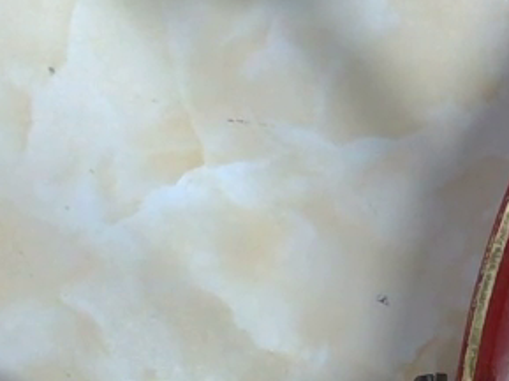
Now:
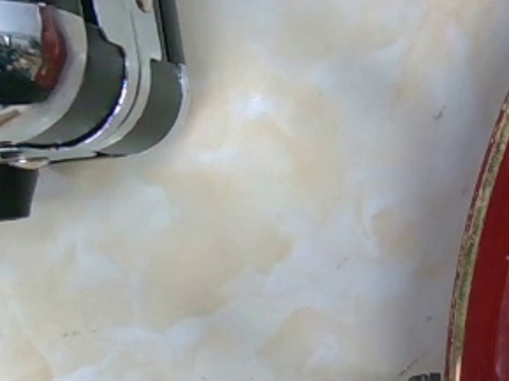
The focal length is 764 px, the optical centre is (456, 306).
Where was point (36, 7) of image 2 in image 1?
out of view
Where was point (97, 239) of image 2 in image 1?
[296, 24]
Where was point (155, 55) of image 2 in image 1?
out of view
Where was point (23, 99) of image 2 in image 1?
out of view
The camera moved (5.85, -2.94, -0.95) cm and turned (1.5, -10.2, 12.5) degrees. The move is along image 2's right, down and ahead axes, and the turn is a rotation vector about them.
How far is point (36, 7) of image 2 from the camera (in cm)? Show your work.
In image 1: out of view, so can't triangulate
Depth by eye ≈ 9.2 cm
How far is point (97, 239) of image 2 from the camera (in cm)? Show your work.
In image 1: (296, 24)
Lens distortion: small
Without the rotation = (296, 24) rotated by (-1.5, 10.2, -12.5) degrees = (381, 79)
Shift in x = 381 − 97 = 284 px
Pixels from centre = 381 − 456 = -75 px
Depth = (focal length × move right − pixels from centre × move ahead) ÷ shift = (764 × 5.85 − (-75) × (-0.95)) ÷ 284 = (4469.4 − 71.25) ÷ 284 = 4398.15 ÷ 284 = 15.5 cm
